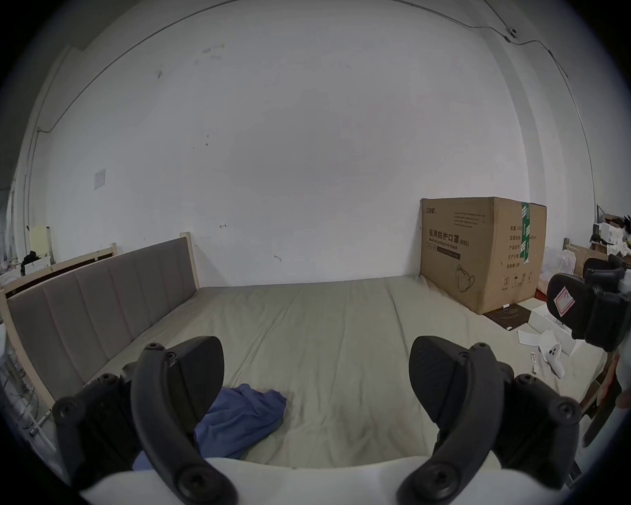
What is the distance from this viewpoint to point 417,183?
42.44 inches

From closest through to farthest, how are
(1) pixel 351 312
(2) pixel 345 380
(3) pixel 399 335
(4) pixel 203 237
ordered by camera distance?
(2) pixel 345 380
(3) pixel 399 335
(1) pixel 351 312
(4) pixel 203 237

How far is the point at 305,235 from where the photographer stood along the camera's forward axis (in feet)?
3.763

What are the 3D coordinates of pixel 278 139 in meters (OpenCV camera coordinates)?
(-0.219, -0.665, 1.024)

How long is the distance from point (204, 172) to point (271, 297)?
877 millimetres

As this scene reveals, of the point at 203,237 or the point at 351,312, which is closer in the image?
the point at 351,312

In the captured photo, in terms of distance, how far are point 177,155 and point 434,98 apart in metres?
1.807

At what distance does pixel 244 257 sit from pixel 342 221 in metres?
0.634

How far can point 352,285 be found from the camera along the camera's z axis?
1.108 metres

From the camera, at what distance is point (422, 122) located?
0.976 metres

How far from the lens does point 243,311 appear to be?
2.808ft

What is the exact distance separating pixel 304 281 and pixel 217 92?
4.644ft

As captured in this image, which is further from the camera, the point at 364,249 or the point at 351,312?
the point at 364,249

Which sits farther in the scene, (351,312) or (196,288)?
(196,288)

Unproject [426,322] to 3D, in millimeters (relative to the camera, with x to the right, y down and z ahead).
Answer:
(431, 272, 661)

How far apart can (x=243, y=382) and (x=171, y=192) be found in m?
1.260

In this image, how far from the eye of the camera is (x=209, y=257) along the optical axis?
116.5cm

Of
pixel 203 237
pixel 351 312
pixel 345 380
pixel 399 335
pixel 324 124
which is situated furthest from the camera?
pixel 203 237

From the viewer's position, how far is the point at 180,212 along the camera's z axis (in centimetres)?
110.0

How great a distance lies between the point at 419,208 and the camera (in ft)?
3.646

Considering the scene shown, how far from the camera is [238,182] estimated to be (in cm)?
107.4

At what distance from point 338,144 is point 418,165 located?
0.518 m

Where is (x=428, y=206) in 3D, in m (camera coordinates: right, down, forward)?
(0.686, -0.280, 1.049)
